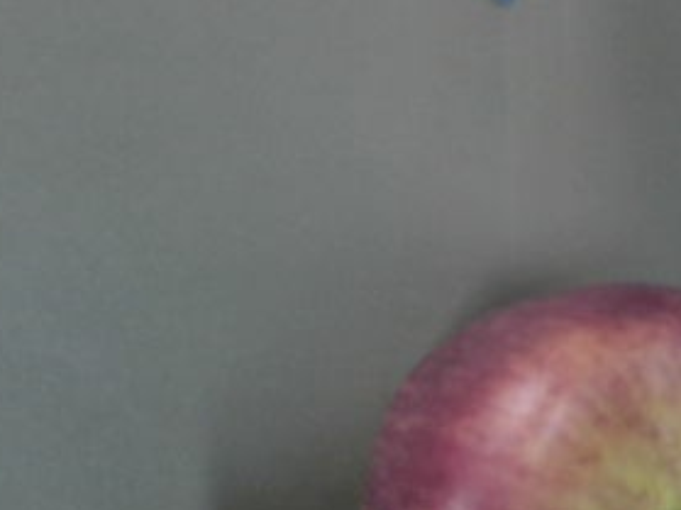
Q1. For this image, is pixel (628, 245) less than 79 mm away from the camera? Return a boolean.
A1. false

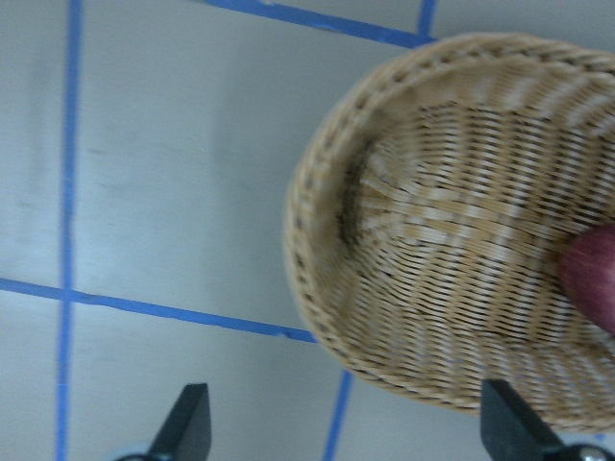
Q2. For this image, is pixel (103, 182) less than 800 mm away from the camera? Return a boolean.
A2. true

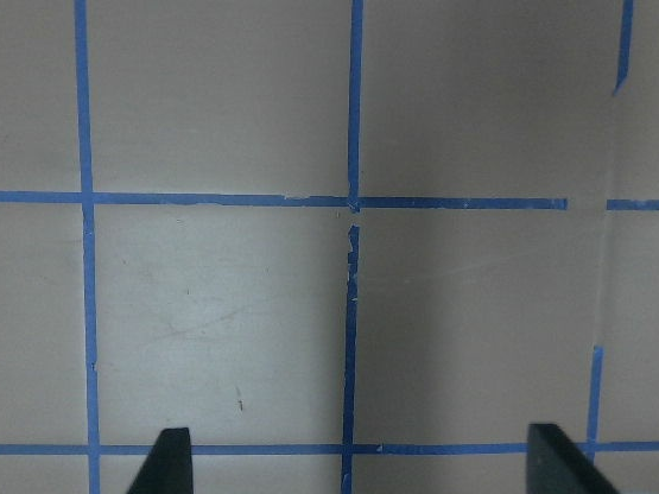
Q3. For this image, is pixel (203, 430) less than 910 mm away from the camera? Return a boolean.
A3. true

